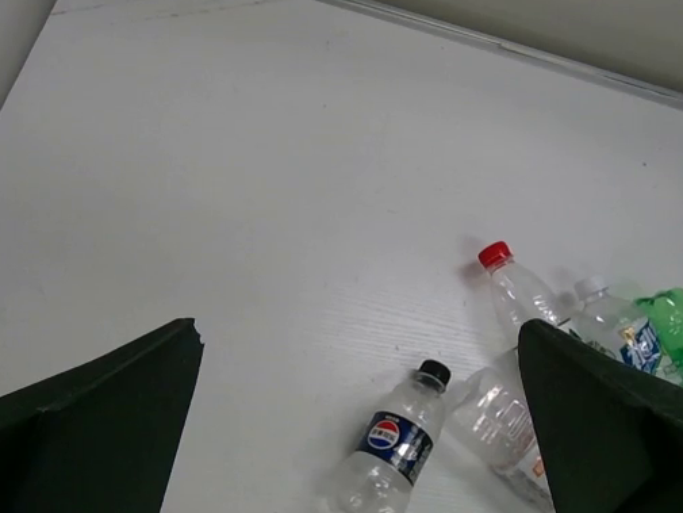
I'd like the distance from the camera to pixel x=506, y=7. (in centimetres) A rough figure will do. Reply in plain English. 70 cm or so.
I'd like the distance from the camera to pixel x=636, y=335. (in centimetres) A rough figure will do. Reply in plain English. 49 cm or so.
I'd like the distance from the camera to pixel x=576, y=509. (in centimetres) A rough figure will do. Reply in plain English. 10 cm or so.
I'd like the distance from the camera to pixel x=161, y=413. (in centimetres) A rough figure will do. Reply in plain English. 13 cm or so.
I'd like the distance from the camera to pixel x=303, y=2. (in centimetres) A rough figure will do. Reply in plain English. 66 cm or so.
I'd like the distance from the camera to pixel x=584, y=57. (in centimetres) A rough figure will do. Reply in plain English. 75 cm or so.
